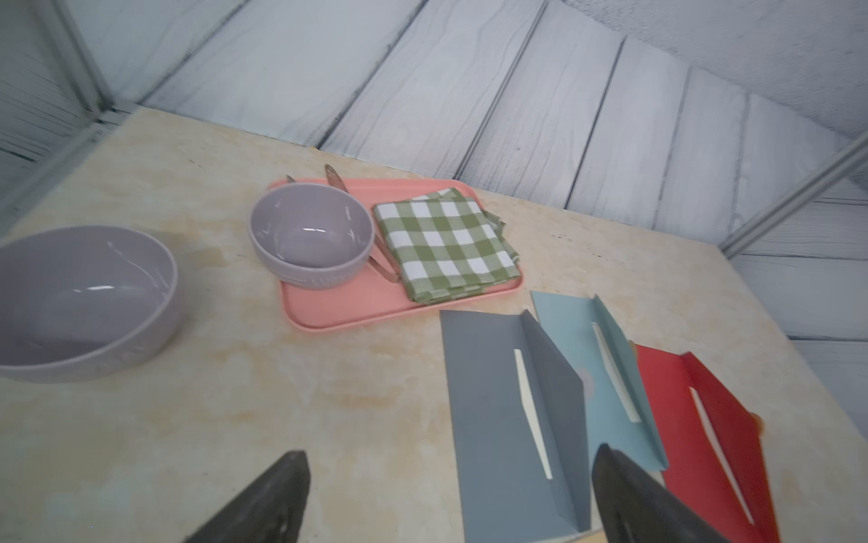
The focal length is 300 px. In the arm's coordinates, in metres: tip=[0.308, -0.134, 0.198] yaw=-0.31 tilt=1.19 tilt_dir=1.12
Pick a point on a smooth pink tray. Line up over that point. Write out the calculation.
Smooth pink tray: at (357, 310)
Going straight down, the gripper lands at: (364, 518)
Offset right in the picture: about -0.035 m
Offset up in the picture: about 0.167 m
Picture right, in the arm's axes = (cos(yaw), sin(yaw)) = (cos(-0.31), sin(-0.31)) = (0.952, -0.305)
Picture up, in the arm's axes = (-sin(yaw), cos(yaw)) = (0.305, 0.952)
Move = offset right * picture right + offset up * picture up = -0.035 * (0.952, -0.305) + 0.167 * (0.305, 0.952) = (0.018, 0.170) m
Goal = tip + move = (0.308, -0.134) + (0.018, 0.170) = (0.326, 0.036) m
Length of the move = sqrt(0.018^2 + 0.170^2) = 0.171 m
Lined up already (within 0.02 m)? 0.171 >= 0.02, so no
